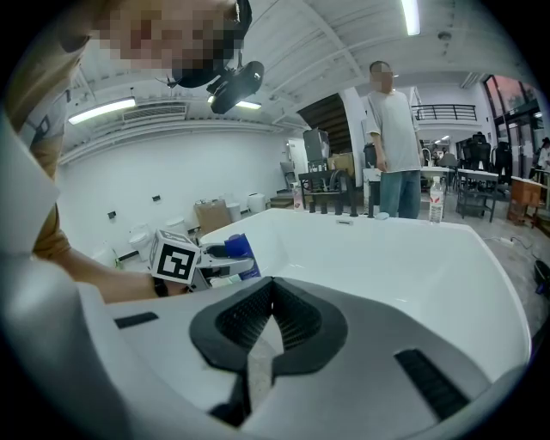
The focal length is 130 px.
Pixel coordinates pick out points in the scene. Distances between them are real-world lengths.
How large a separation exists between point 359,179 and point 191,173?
3.975 metres

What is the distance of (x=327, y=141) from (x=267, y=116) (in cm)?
199.1

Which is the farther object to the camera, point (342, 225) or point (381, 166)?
point (381, 166)

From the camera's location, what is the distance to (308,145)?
316.2 cm

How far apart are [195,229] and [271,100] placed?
3.791 meters

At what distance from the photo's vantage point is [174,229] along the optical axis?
2.133 meters

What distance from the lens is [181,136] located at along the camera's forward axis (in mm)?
2512

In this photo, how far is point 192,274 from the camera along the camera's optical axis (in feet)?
0.595

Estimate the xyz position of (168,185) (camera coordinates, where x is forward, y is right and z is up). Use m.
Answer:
(2.510, -2.488, 0.700)

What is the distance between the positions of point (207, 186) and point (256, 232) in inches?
106.40

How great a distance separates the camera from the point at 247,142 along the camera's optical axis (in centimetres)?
366.9

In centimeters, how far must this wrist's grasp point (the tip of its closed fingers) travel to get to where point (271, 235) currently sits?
107.6

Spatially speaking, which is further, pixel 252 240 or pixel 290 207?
pixel 290 207

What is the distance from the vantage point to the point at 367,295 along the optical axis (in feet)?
2.082

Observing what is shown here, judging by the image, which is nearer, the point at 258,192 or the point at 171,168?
the point at 171,168

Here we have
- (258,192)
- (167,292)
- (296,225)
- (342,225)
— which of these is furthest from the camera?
(258,192)

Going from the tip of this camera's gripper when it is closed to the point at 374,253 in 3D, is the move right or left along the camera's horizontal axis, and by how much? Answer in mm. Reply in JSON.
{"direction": "right", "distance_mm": 583}

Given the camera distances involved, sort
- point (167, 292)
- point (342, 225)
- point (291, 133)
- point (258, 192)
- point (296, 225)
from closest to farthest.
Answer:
point (167, 292)
point (342, 225)
point (296, 225)
point (258, 192)
point (291, 133)

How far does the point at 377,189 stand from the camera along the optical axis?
1.822 m

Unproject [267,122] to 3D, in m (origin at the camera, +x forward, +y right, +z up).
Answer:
(3.845, -0.239, 3.138)

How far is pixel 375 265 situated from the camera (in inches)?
24.59

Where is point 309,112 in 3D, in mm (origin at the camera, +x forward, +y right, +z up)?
(3039, 993, 2916)

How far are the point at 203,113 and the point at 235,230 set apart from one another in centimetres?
333.2

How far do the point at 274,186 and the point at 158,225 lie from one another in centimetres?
364.4

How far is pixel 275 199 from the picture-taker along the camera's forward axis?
13.665 feet

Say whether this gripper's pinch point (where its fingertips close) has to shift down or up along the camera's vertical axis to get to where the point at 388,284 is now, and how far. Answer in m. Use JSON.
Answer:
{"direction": "down", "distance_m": 0.368}

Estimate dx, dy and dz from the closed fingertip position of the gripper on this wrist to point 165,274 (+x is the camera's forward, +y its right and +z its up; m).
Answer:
(0.045, -0.159, -0.038)
